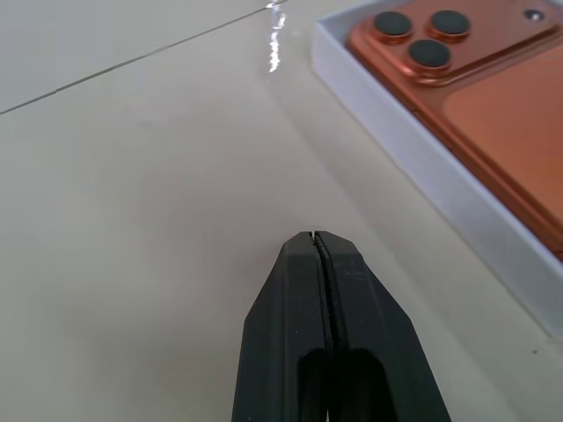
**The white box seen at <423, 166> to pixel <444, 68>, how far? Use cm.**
3.4 centimetres.

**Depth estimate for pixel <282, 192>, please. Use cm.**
11.6 centimetres.

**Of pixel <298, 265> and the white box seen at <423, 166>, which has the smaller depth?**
Pixel <298, 265>.

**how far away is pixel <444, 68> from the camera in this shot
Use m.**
0.114 metres.

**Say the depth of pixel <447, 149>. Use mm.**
109 millimetres.

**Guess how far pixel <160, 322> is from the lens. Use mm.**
91 millimetres.

